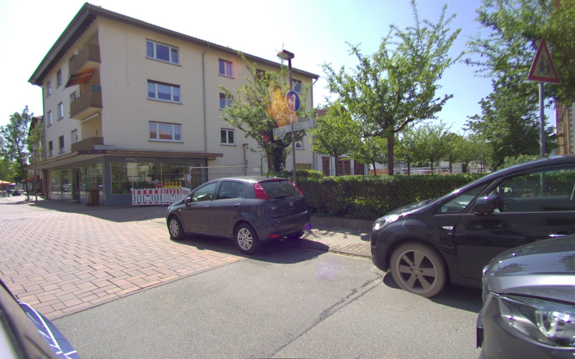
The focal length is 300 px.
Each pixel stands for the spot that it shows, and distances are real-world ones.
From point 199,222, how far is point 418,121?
554 cm

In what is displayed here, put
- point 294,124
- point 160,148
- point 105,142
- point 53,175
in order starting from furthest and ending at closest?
1. point 53,175
2. point 160,148
3. point 105,142
4. point 294,124

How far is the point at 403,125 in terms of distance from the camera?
7548 millimetres

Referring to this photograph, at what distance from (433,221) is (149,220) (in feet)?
35.4

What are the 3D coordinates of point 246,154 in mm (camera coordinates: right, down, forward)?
(-3219, -2081, 26269)

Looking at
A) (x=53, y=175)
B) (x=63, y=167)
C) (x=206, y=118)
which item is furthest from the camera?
(x=53, y=175)

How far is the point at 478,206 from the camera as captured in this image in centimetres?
321

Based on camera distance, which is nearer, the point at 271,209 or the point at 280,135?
the point at 271,209

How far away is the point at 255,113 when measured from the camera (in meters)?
9.15

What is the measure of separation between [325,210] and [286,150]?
3.26 m

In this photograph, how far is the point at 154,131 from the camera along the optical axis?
2129cm

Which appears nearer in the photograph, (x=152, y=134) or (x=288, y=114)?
(x=288, y=114)

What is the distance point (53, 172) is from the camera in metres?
27.8

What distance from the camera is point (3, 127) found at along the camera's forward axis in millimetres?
29031

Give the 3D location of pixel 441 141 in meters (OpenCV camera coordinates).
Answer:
(12.57, -2.85, 23.75)

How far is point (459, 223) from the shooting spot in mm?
3286

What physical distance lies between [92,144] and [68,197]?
9226 millimetres

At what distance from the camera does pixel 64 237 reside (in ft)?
26.5

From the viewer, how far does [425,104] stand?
7.71 metres

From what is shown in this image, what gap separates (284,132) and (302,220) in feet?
11.5

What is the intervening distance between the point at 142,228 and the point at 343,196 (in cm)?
636

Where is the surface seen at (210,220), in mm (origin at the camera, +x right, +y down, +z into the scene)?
(-1527, 866, 6322)
